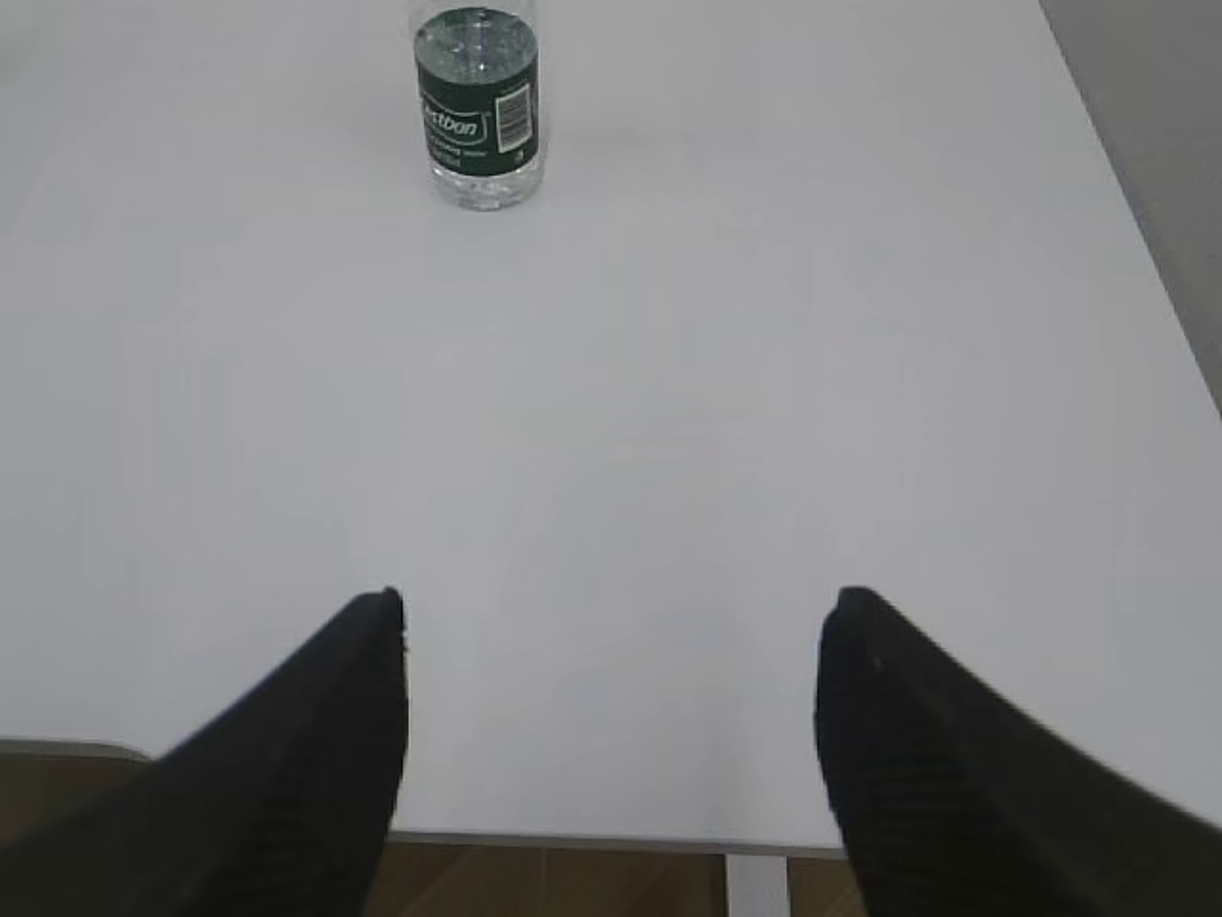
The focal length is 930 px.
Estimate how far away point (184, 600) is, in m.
0.36
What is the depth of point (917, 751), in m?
0.09
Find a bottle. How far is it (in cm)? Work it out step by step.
Pixel: (478, 52)
Opposite edges: (420, 106), (536, 101)
Size in the image = sqrt((536 - 420)^2 + (106 - 101)^2) = 116 px
Physical size ≈ 5.6 cm
Distance from the camera = focal length * physical size / size in the image = 930 * 5.6 / 116 = 44.9 cm
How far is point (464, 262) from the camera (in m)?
0.48
